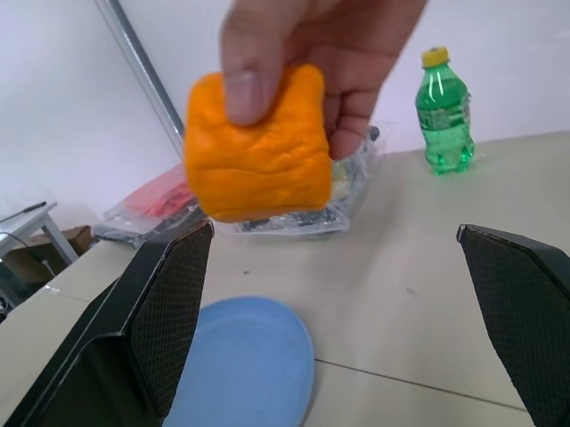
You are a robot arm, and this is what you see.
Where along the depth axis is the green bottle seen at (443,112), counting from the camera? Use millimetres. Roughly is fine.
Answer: 467
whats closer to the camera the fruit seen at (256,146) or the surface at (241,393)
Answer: fruit seen at (256,146)
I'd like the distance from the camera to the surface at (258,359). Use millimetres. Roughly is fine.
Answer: 331
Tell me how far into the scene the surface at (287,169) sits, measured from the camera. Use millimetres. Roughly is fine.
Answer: 129
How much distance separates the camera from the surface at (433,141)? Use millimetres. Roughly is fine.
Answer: 490
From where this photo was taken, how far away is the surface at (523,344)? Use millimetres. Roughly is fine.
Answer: 75
